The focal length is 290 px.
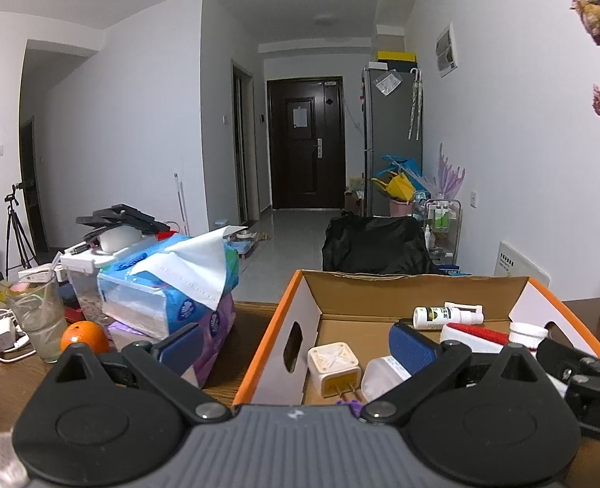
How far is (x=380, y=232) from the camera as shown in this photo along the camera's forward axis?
135.5 centimetres

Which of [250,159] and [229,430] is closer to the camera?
[229,430]

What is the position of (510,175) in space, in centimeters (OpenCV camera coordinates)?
(96.2, -32.1, 105.0)

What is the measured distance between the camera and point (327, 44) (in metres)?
3.60

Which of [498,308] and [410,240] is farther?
[410,240]

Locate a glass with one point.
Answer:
(37, 317)

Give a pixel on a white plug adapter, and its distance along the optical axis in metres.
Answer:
[334,368], 0.244 metres

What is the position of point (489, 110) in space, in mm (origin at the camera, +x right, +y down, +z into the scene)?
(987, -706, 1167)

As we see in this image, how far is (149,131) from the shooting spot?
2346 millimetres

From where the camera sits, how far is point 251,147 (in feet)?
12.26

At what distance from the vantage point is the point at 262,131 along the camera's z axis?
4.17 metres

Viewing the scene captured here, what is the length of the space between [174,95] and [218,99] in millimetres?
516

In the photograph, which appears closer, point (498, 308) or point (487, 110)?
point (498, 308)

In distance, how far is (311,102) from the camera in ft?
13.55

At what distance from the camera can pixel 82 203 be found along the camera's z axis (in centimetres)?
265.7

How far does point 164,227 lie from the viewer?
35.5 centimetres

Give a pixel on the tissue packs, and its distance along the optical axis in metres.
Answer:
(170, 294), 0.232 metres

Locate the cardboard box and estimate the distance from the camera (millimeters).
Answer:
[277,325], 253 millimeters

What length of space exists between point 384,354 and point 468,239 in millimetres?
1575

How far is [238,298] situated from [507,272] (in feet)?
5.44

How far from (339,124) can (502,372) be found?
456.5cm
